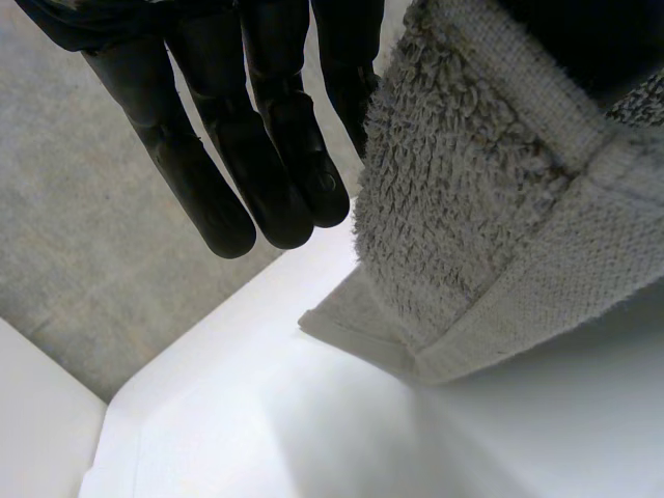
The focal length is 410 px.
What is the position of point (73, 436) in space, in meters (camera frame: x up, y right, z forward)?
(-0.219, -0.309, 0.480)

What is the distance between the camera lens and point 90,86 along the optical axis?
0.517 m

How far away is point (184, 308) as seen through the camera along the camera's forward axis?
2.020ft

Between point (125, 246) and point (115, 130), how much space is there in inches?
6.20

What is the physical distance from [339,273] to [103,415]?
37.9 cm

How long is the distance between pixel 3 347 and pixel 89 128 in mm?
293

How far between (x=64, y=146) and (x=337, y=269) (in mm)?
385

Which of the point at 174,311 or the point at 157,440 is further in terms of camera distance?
the point at 174,311

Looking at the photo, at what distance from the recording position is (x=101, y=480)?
1.390 ft

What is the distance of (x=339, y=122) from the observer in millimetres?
647

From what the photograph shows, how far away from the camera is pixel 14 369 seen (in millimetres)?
482

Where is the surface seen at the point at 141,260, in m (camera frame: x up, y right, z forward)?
(-0.012, -0.274, 0.581)

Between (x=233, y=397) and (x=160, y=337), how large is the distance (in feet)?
0.781

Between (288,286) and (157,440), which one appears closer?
(157,440)

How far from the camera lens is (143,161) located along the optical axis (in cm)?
55.6

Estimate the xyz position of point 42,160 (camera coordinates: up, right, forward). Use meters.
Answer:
(0.117, -0.370, 0.513)

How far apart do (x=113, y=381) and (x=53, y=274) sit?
17.8cm

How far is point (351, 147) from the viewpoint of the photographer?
664 millimetres

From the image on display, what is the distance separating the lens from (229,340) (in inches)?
20.75

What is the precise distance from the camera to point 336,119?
25.39 inches
